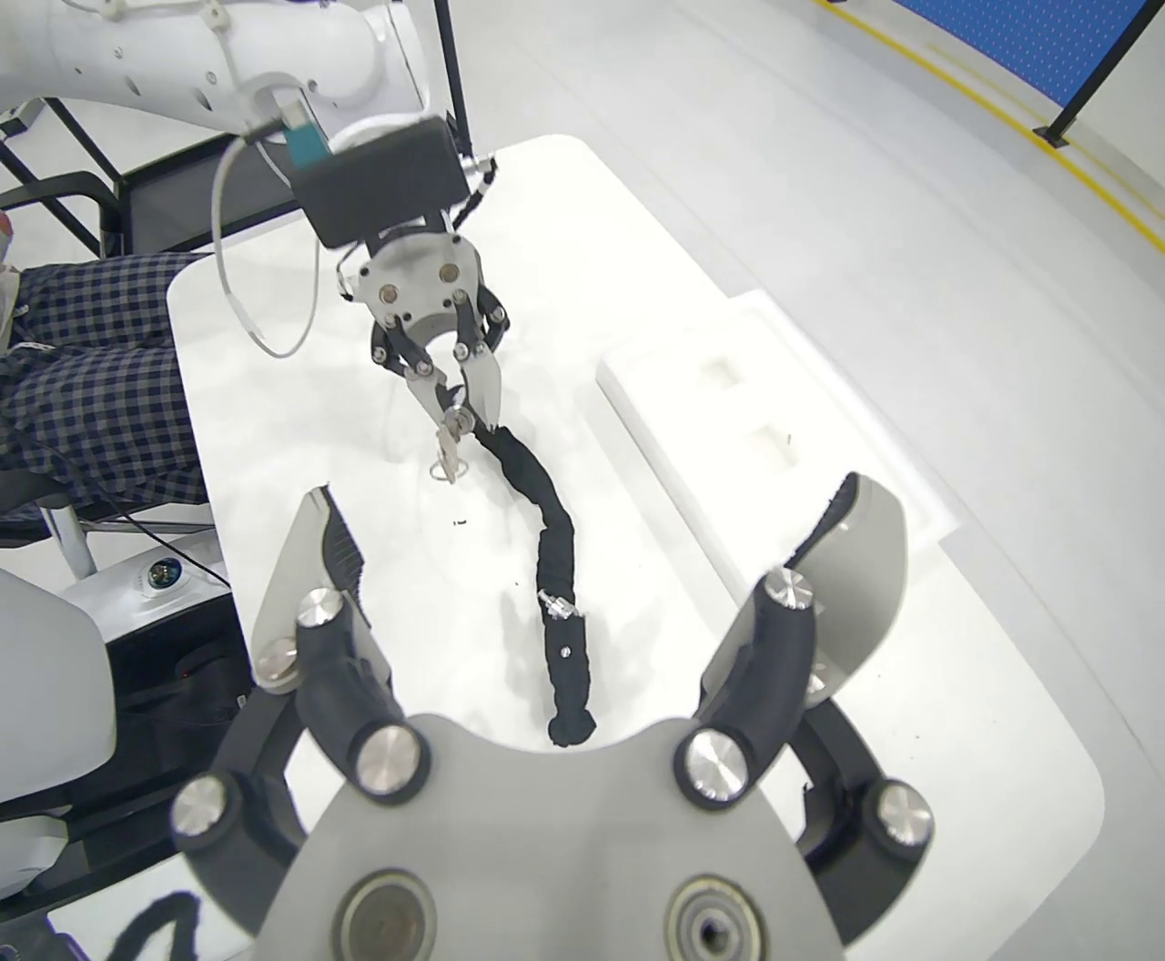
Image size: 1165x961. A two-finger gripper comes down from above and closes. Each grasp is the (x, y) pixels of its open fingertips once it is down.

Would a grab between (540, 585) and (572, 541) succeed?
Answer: No

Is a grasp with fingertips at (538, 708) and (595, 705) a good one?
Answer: No

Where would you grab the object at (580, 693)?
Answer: [[524, 567], [587, 549]]

